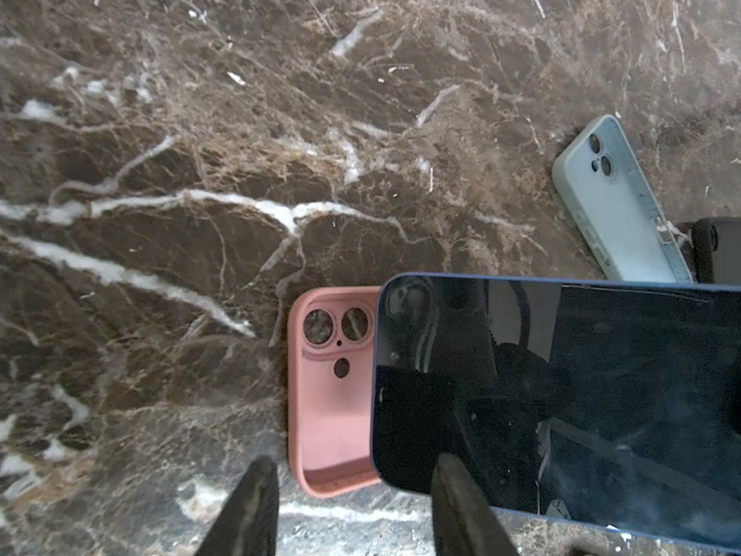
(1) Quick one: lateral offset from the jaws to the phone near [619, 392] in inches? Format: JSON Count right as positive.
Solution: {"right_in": 3.2}
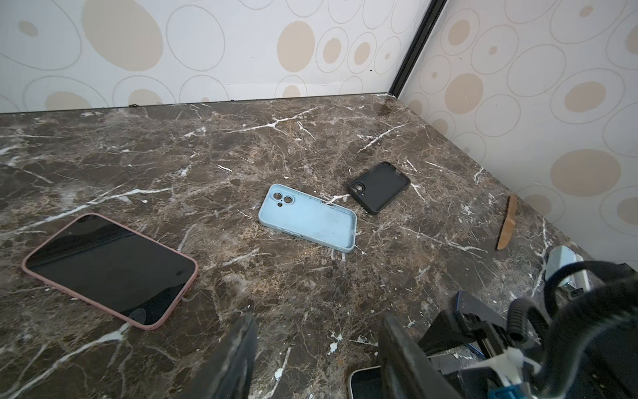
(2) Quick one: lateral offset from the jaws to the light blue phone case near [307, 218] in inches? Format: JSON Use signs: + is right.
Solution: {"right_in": -0.4}
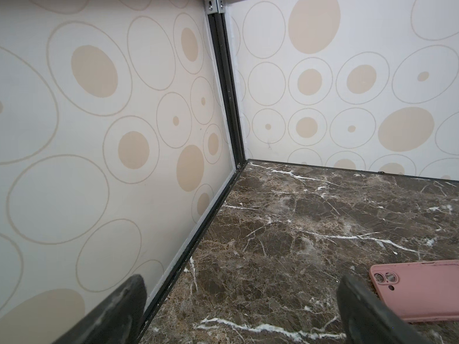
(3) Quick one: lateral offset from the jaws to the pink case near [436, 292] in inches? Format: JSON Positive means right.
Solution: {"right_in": 11.5}
